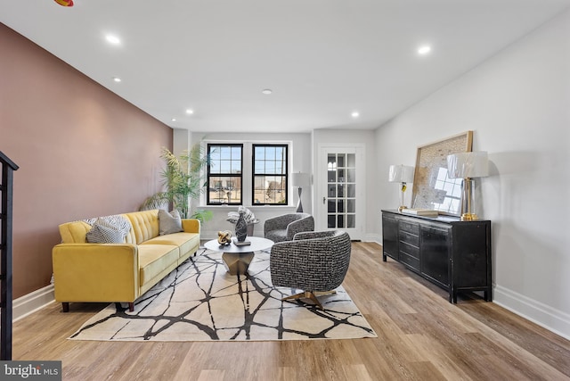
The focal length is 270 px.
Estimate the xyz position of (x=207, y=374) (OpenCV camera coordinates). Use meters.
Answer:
(-0.48, 1.14, 1.69)

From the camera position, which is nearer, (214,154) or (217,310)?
(217,310)

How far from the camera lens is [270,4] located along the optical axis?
199 centimetres

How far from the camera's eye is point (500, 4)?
2.00 m

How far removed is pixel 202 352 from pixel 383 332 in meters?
1.40

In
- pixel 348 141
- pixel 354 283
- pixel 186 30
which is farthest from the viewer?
pixel 348 141

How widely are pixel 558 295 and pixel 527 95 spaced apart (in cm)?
173

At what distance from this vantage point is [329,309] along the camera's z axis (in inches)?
102

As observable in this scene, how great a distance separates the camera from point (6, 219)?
1379mm

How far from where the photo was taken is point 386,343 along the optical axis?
6.66ft

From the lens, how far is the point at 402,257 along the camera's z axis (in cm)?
373

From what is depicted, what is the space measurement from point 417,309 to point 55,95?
14.0 ft

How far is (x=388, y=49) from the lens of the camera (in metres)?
2.63

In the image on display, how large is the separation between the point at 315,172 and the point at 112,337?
14.9 ft

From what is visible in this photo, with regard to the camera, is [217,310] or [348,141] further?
[348,141]

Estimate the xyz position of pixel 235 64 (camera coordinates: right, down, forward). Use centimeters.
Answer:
(-53, -136, 293)

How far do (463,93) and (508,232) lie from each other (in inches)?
65.9

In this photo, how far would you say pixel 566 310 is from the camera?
2111mm

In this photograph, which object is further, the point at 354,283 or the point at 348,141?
the point at 348,141

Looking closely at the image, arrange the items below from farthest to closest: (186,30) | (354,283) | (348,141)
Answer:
(348,141), (354,283), (186,30)

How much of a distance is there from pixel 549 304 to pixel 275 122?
4541mm

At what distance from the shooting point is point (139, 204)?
4.61 metres

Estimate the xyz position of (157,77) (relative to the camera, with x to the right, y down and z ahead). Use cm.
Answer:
(-154, -136, 327)
